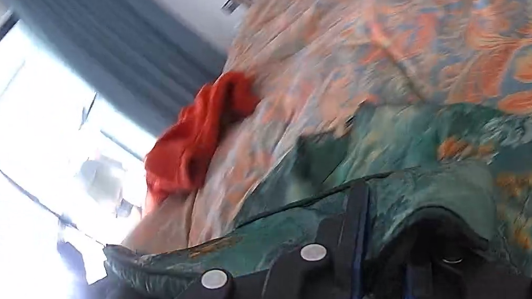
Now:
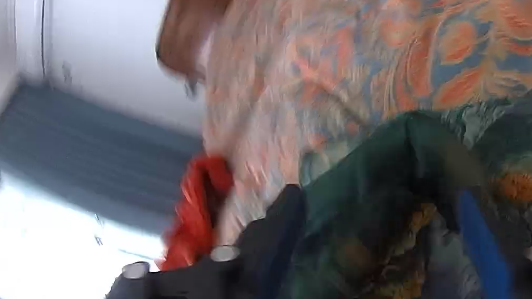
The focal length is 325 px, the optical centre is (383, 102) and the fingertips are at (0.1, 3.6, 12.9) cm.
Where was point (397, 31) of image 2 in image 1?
[480, 37]
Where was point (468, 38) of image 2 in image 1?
out of view
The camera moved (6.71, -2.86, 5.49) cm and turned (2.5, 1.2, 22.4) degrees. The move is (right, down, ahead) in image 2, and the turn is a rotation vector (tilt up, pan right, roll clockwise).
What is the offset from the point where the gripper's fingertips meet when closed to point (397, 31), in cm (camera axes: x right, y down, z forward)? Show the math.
Same point in image 1: (480, 37)
Lens distortion: too large to triangulate
Depth ≈ 36.5 cm
Right of the camera = (x - centre x) · depth / focal length = (397 - 383) · 36.5 / 325 = 1.6 cm
Down from the camera = (y - centre y) · depth / focal length = (31 - 102) · 36.5 / 325 = -8.0 cm
Offset = (right, down, depth) - fingertips = (1.6, -8.0, 36.5) - (0.1, 3.6, 12.9) = (1.5, -11.6, 23.6) cm
Is that point where the fingertips would close? no
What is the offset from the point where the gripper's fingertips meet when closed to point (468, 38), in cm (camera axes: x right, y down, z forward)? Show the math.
Same point in image 1: out of view, so can't triangulate
Depth ≈ 27.2 cm
Right of the camera ≈ 7.4 cm
Down from the camera ≈ -5.5 cm
Offset = (right, down, depth) - fingertips = (7.4, -5.5, 27.2) - (0.1, 3.6, 12.9) = (7.3, -9.1, 14.3) cm
Is that point where the fingertips would close? no
